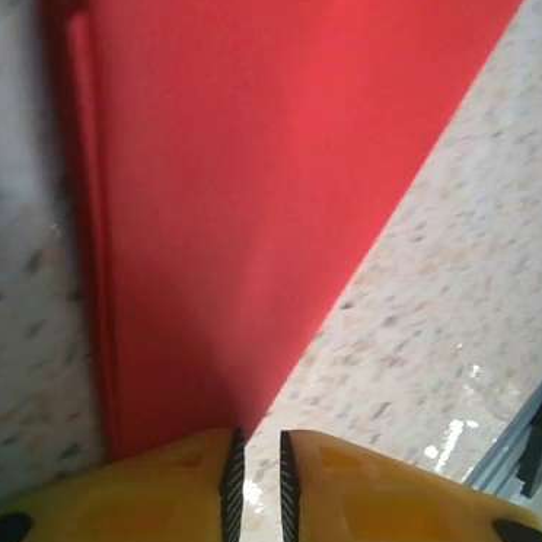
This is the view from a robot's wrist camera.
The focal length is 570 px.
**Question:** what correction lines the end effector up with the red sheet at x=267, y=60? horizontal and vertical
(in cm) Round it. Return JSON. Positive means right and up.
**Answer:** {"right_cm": 0, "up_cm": 6}

